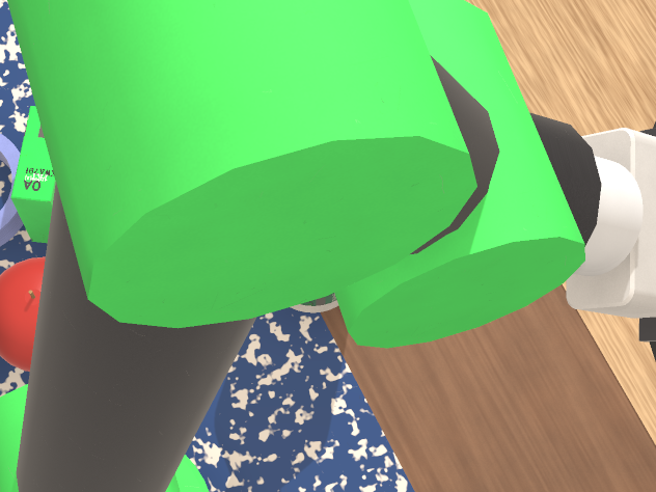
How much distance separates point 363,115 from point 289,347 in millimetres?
646

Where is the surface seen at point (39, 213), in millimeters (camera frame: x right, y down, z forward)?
(-201, -23, 905)

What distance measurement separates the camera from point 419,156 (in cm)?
31.2

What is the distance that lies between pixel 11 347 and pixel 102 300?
559 millimetres

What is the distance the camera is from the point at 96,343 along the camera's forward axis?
1.473 ft

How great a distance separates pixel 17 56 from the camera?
1.017 metres

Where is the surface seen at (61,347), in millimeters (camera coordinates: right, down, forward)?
(-98, 37, 478)

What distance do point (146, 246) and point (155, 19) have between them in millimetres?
53

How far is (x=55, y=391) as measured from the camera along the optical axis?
51.8 cm

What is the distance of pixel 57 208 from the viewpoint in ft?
1.370

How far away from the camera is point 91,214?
0.309 metres

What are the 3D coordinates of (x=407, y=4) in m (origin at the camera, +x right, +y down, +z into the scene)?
(0.020, -0.062, 0.334)

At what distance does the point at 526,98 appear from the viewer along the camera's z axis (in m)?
2.076

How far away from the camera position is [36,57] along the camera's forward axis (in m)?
0.330

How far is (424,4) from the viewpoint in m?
0.535
